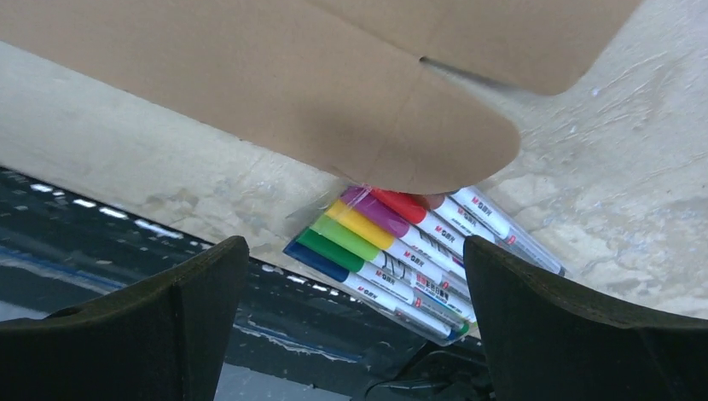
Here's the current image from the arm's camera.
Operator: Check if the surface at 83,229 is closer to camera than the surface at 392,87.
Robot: no
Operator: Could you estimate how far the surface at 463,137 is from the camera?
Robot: 6.4 in
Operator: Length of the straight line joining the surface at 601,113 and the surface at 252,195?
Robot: 7.1 in
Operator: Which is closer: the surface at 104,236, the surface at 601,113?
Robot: the surface at 601,113
